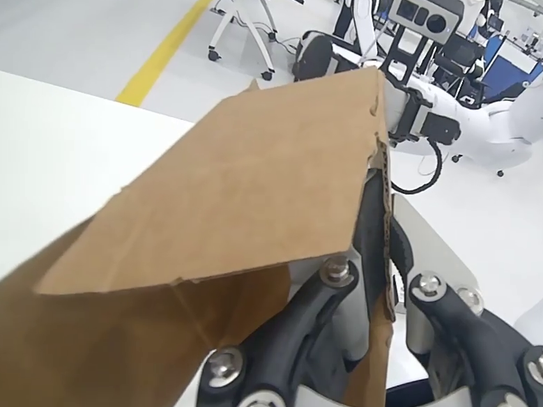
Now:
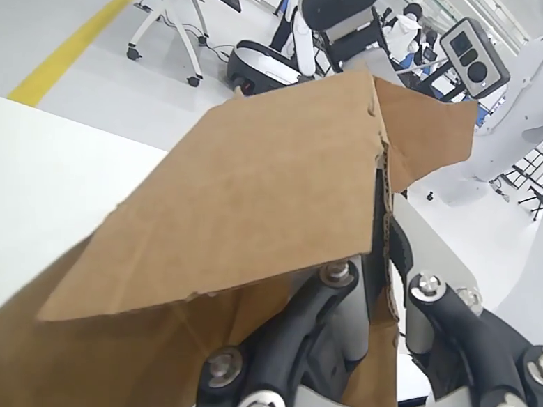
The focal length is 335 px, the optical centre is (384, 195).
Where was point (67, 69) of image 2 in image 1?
[160, 75]
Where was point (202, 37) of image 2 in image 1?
[271, 33]
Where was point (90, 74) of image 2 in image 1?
[179, 78]
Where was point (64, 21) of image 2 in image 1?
[153, 32]
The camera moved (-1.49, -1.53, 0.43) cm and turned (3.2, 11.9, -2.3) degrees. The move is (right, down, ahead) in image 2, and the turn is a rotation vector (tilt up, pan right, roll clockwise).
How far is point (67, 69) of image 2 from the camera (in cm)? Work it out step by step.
Match in image 1: (160, 75)
Lens distortion: too large to triangulate
Depth ~ 159.8 cm
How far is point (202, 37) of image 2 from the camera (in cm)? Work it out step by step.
Match in image 1: (271, 33)
Lens distortion: too large to triangulate
Depth ~ 278.8 cm
